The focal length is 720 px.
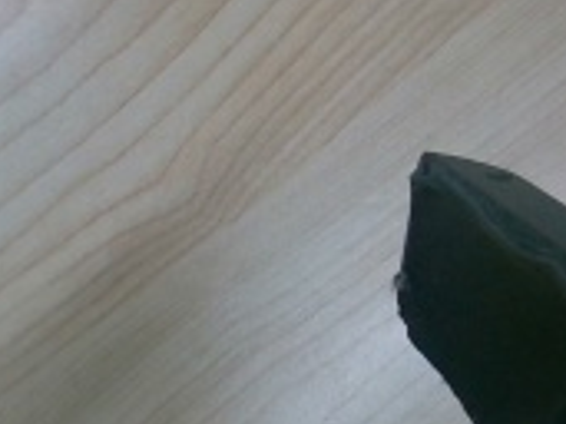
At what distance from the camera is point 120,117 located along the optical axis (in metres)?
0.171

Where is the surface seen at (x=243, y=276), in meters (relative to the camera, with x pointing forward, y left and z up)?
(0.172, 0.010, -0.015)

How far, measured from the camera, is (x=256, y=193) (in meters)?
0.177

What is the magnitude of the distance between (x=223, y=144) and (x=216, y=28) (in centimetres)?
3.0

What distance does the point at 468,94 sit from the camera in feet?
0.648

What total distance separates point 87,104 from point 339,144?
63mm

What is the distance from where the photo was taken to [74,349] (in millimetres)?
158

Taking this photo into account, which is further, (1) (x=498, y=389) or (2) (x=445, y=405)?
(2) (x=445, y=405)

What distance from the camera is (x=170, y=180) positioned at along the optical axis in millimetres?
171

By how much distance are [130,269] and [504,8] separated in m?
0.121

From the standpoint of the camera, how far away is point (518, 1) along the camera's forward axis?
207 millimetres

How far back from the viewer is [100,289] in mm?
162

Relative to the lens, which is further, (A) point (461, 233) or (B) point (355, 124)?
(B) point (355, 124)

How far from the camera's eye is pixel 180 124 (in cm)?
17.5

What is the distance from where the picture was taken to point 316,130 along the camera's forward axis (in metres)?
0.184

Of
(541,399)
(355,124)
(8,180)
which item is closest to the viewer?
(541,399)

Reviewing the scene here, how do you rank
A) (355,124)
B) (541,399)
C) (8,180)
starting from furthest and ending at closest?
(355,124)
(8,180)
(541,399)

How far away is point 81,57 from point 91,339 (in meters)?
0.068

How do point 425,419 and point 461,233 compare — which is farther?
point 425,419

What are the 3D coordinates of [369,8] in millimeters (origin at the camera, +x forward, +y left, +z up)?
(195, -21, 52)

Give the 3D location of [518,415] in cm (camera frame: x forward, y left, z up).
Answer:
(9.1, -2.6, -2.4)

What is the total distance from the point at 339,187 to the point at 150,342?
2.35 inches

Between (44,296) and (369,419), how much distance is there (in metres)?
0.080
